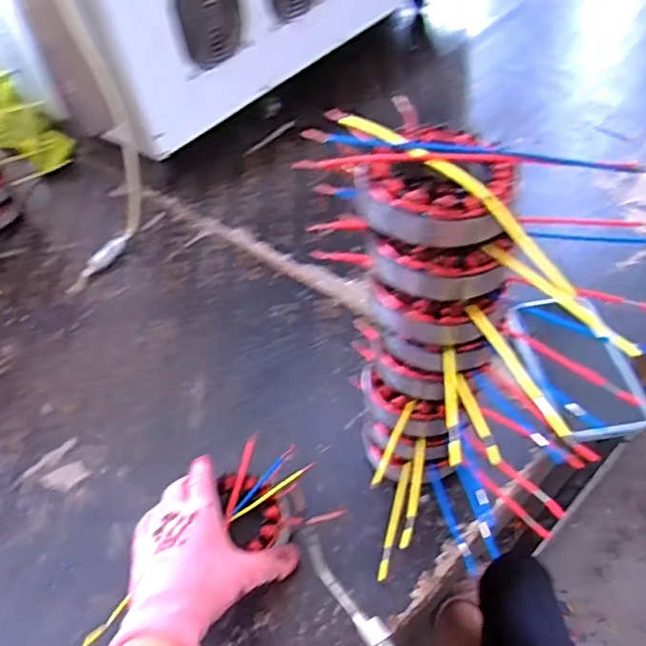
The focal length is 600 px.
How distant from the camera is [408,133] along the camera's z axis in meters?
0.38

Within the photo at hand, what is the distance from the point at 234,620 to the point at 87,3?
27.43 inches

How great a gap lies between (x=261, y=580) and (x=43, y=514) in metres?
0.23

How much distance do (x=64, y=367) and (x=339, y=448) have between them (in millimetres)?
326

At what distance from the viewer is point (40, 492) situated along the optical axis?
530mm

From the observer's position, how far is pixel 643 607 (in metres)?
0.88

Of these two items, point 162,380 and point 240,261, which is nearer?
point 162,380

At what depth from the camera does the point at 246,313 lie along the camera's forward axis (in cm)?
68.8

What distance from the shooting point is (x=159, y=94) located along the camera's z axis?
0.82 meters

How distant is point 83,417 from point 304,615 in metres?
0.32

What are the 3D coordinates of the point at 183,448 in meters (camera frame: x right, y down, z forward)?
(-0.134, 0.124, 0.558)

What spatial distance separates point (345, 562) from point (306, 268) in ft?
1.24

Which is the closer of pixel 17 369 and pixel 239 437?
pixel 239 437

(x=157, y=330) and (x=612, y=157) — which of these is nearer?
(x=157, y=330)

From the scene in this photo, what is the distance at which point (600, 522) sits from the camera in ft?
3.21

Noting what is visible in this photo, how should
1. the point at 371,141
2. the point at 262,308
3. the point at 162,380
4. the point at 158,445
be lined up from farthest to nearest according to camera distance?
the point at 262,308
the point at 162,380
the point at 158,445
the point at 371,141

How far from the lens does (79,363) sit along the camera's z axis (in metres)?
0.65

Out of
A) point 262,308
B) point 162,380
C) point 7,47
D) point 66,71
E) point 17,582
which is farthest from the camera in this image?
point 7,47

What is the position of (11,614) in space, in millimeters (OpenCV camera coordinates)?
(-255, 239, 452)

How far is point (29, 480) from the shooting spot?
0.54 meters

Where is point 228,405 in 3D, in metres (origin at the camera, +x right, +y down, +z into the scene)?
(-0.095, 0.086, 0.588)

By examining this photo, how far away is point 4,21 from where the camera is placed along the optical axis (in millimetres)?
948

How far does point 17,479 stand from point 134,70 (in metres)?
0.51
